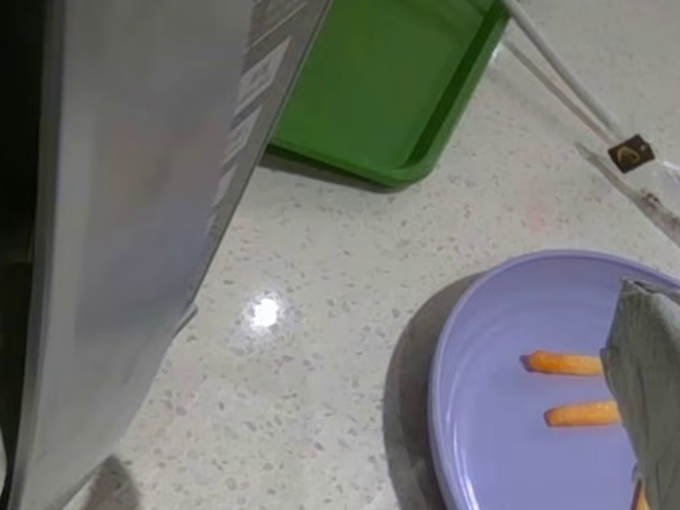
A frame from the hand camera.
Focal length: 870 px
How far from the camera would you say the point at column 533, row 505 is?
~33.0 centimeters.
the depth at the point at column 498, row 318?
~37.2 centimeters.
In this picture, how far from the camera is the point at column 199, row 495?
~27.3 centimeters.
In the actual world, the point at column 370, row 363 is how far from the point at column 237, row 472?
~7.6 centimeters.
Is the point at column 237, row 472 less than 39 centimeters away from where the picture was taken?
Yep.
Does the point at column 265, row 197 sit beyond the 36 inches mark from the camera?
Nope.
